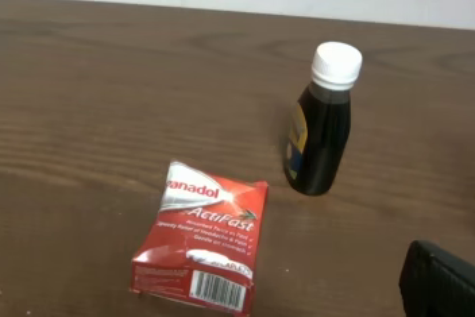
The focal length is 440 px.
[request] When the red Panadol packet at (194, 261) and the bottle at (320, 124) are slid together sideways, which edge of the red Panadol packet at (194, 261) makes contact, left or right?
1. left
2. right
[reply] 2
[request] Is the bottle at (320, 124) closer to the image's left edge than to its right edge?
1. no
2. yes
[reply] 1
